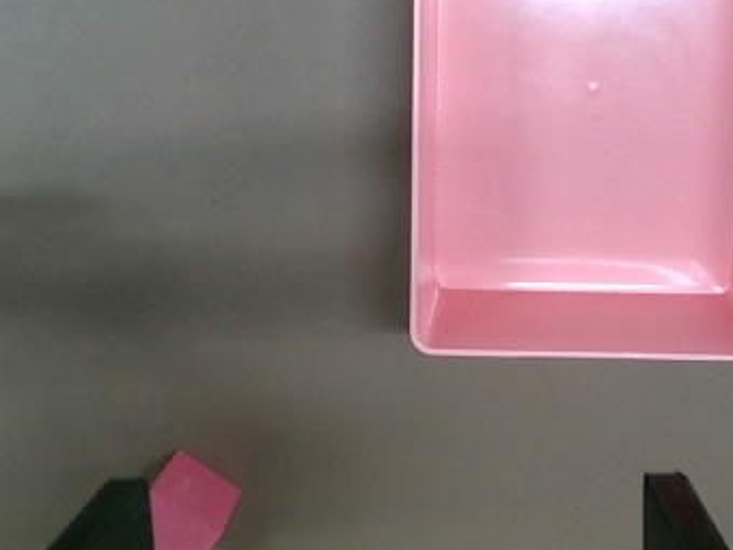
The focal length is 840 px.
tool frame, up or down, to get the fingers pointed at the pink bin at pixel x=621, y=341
Down
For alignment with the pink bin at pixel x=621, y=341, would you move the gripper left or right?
Right
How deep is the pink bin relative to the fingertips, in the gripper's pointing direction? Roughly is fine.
37 centimetres
